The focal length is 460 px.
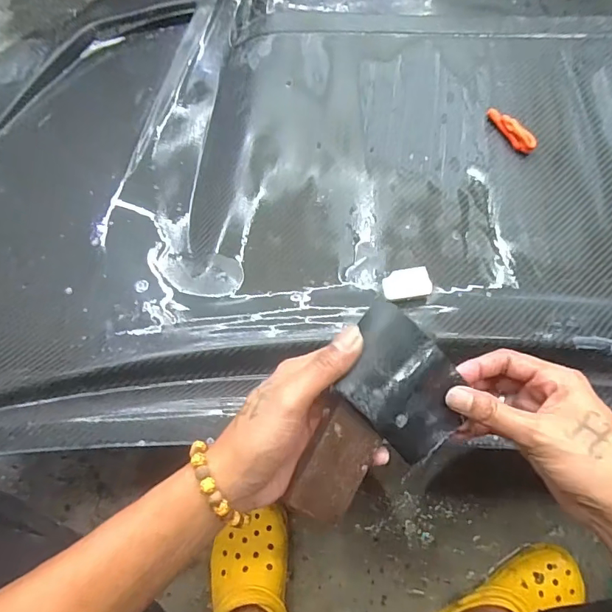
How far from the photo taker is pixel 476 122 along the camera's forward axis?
0.53m

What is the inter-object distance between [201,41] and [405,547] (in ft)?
2.57

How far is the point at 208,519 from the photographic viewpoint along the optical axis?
0.957 feet

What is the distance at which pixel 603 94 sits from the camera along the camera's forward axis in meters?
0.53

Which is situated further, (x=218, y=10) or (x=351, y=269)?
(x=218, y=10)

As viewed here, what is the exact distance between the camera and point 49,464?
0.72 m

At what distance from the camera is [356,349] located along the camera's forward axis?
11.92 inches

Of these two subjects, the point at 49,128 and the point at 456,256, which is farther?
the point at 49,128

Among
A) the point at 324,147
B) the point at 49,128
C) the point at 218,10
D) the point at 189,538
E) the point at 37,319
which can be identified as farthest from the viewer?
the point at 218,10

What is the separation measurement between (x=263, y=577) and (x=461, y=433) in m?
0.41

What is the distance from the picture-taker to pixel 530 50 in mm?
549

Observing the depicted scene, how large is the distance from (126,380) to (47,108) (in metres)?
0.43

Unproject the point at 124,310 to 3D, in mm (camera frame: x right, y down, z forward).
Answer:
(-192, 4, 483)

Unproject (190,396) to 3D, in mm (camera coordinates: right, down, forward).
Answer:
(-115, 90, 459)

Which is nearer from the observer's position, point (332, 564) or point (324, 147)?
point (324, 147)

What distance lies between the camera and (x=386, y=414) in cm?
31.6

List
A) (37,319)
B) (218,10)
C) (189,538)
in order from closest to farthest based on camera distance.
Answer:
(189,538)
(37,319)
(218,10)

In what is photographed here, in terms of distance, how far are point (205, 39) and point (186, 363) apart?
477mm

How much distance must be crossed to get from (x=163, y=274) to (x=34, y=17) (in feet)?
3.71

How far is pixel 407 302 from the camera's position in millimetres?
478

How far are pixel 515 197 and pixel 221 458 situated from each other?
0.41 m

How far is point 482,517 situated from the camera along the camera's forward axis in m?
0.68

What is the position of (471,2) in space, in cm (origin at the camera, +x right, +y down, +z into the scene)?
(25.4, -46.5, 70.3)
